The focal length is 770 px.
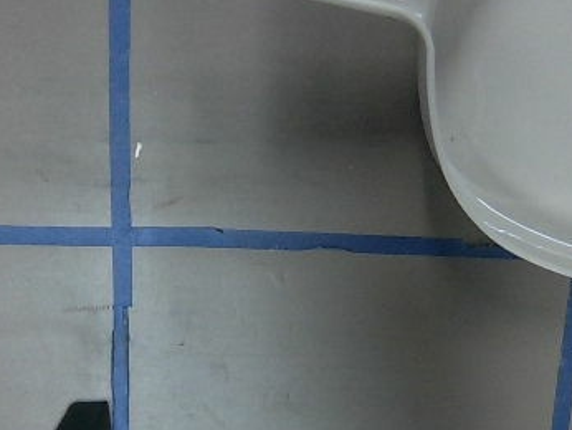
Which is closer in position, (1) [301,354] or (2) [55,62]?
(2) [55,62]

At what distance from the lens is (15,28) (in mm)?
376

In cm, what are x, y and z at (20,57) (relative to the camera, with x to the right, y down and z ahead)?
(-12.9, -7.7, 37.9)

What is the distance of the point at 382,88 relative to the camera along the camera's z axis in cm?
38.5

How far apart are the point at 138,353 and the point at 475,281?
0.594 ft

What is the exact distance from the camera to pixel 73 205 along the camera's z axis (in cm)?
39.2

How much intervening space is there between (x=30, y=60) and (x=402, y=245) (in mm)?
206

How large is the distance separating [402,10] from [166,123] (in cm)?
13.0

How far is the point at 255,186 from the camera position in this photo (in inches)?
15.44

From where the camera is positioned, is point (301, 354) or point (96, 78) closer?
point (96, 78)

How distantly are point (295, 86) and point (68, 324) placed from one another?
170 millimetres

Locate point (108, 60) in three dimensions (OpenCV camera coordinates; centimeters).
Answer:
(-8.6, -7.5, 38.0)

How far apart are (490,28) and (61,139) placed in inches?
8.55

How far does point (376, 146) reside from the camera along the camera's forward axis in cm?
39.0

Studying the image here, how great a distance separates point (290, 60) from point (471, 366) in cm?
18.7

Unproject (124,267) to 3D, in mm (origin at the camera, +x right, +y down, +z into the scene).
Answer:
(-83, 27, 398)

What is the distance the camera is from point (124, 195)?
0.392m

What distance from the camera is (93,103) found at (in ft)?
1.258

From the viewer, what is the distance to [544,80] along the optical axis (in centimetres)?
38.4

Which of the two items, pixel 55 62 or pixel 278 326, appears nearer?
pixel 55 62

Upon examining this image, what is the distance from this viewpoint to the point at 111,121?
0.385 metres
